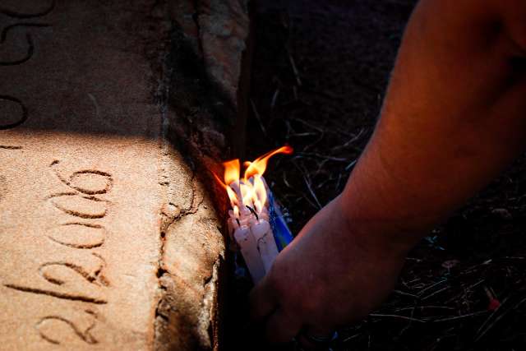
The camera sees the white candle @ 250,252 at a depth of 66.3cm.
